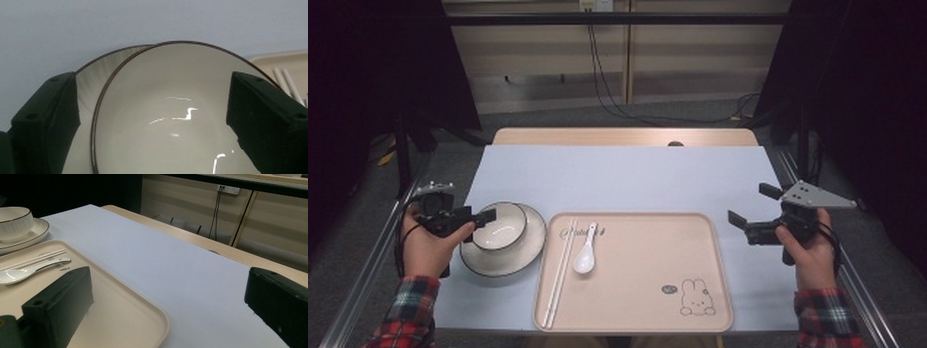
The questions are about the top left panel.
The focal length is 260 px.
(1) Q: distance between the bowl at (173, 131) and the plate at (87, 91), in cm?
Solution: My estimate is 7.4 cm.
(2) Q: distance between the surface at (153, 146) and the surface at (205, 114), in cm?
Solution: My estimate is 4.6 cm.
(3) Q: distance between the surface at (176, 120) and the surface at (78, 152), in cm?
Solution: My estimate is 7.8 cm.
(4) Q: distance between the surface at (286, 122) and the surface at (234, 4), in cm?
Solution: My estimate is 25.9 cm.
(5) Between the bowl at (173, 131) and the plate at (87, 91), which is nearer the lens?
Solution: I'd say the plate.
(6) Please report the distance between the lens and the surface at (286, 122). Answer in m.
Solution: It's roughly 0.073 m from the lens.
